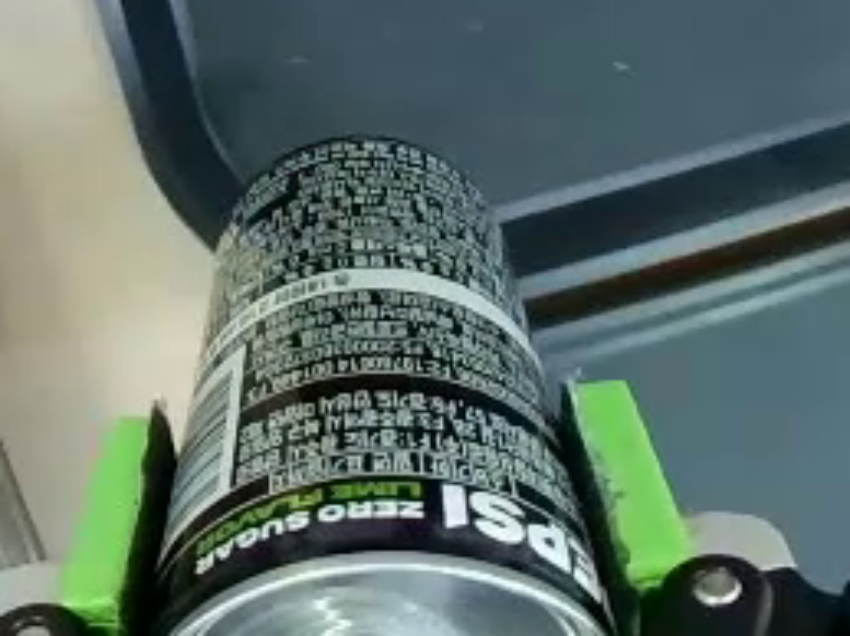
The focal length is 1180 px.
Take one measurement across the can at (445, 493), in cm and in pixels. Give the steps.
Physical span ≈ 4.6 cm
Edges: (170, 503), (596, 489)
Apparent span = √((596 − 170)² + (503 − 489)²) = 426 px
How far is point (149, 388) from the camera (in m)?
0.284
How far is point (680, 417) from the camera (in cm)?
29.5
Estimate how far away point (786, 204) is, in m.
0.281
